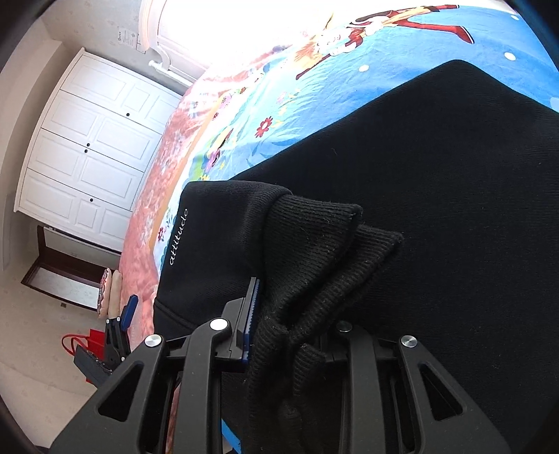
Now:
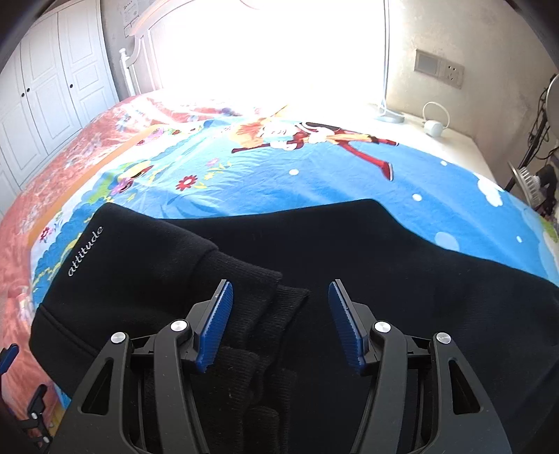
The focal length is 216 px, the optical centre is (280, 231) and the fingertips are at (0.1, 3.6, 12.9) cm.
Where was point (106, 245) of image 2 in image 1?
[192, 225]
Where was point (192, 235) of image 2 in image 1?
[260, 186]
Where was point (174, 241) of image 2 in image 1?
[244, 200]
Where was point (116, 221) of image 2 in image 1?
[196, 199]
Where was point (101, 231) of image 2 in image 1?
[187, 213]
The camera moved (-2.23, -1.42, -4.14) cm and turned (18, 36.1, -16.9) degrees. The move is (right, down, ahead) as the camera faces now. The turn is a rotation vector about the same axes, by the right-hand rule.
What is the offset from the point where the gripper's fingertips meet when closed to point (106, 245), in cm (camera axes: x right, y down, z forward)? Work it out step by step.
Same point in image 1: (192, 225)
Lens distortion: too large to triangulate
Depth ≈ 15.9 cm
Right of the camera ≈ -17.0 cm
Down from the camera ≈ 1.3 cm
From the fingertips = (right, down, depth) − fingertips = (-17.0, 1.3, 15.9) − (0.1, 3.6, 12.9) = (-17.1, -2.3, 3.0) cm
Would the fingertips close on that exact spot? no
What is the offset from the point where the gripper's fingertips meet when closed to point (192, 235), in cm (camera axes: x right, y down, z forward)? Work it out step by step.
Same point in image 1: (260, 186)
Lens distortion: too large to triangulate
Depth ≈ 16.1 cm
Right of the camera ≈ -7.0 cm
Down from the camera ≈ 0.3 cm
From the fingertips = (right, down, depth) − fingertips = (-7.0, 0.3, 16.1) − (0.1, 3.6, 12.9) = (-7.1, -3.3, 3.2) cm
Would the fingertips close on that exact spot? no
